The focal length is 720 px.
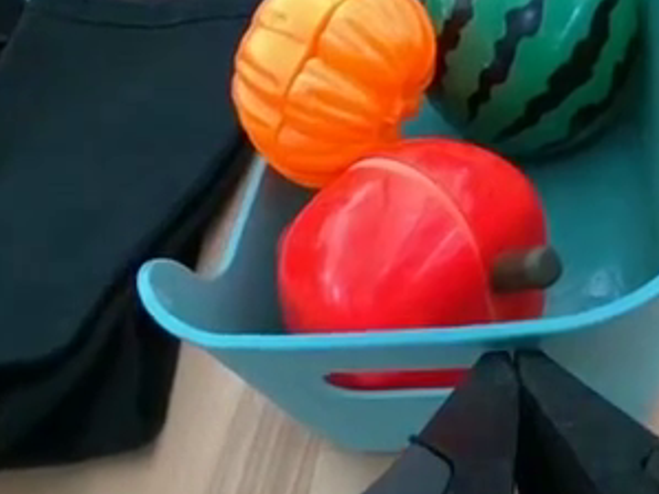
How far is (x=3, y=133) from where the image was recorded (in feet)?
0.918

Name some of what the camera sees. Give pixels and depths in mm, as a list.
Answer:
- red round fruit (408, 252): 134 mm
- green striped melon (534, 3): 171 mm
- orange ribbed ball (336, 71): 160 mm

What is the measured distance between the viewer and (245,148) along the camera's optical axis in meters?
0.250

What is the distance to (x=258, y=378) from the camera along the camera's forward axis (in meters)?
0.135

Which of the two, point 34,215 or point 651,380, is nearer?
point 651,380

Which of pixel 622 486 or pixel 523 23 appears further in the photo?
pixel 523 23

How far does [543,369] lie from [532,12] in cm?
11.1

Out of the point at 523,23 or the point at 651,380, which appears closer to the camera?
the point at 651,380

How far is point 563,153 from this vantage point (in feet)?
0.659

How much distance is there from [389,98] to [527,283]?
0.056 metres

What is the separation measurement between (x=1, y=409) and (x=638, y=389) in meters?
0.136

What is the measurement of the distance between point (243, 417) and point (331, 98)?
8.3cm

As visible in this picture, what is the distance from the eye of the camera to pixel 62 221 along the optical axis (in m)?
0.228

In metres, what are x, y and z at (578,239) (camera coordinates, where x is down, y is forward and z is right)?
(-0.002, 0.182, 0.066)

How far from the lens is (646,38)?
17.7 centimetres

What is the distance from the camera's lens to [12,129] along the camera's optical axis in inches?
11.03

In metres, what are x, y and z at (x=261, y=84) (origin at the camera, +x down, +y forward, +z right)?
(-0.036, 0.165, -0.015)

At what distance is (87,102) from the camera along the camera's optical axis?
279mm
